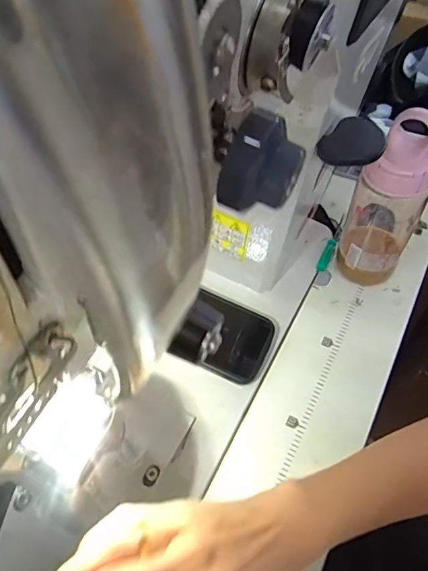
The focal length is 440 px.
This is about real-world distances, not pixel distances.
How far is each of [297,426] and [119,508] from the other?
219 mm

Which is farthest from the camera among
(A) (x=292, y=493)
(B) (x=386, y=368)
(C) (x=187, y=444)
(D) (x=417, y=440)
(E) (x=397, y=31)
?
(E) (x=397, y=31)

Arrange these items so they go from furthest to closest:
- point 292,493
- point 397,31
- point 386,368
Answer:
point 397,31 → point 386,368 → point 292,493

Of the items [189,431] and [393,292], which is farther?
[393,292]

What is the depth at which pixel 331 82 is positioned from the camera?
11.72 inches

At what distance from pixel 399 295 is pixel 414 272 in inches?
1.35

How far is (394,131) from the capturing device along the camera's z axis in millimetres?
393

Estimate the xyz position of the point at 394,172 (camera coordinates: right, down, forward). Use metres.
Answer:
(0.160, -0.100, 0.396)

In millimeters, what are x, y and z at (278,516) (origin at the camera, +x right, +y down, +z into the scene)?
(41, 146, 273)

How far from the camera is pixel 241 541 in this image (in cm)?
25.2

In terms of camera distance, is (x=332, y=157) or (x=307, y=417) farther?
(x=307, y=417)

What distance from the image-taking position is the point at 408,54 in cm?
102.9

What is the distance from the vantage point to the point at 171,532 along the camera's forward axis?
0.796 ft

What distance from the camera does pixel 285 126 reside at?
1.075 feet

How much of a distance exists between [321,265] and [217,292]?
5.12 inches

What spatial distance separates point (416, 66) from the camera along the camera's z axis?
1028mm

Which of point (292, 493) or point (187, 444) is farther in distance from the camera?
point (187, 444)

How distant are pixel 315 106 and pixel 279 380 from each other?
26.5 centimetres

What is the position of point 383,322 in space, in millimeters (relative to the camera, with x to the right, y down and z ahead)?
(188, 41, 490)

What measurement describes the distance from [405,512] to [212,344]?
283 mm

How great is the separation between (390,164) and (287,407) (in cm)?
24.6

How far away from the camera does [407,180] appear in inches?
15.53

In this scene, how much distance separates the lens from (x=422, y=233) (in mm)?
563
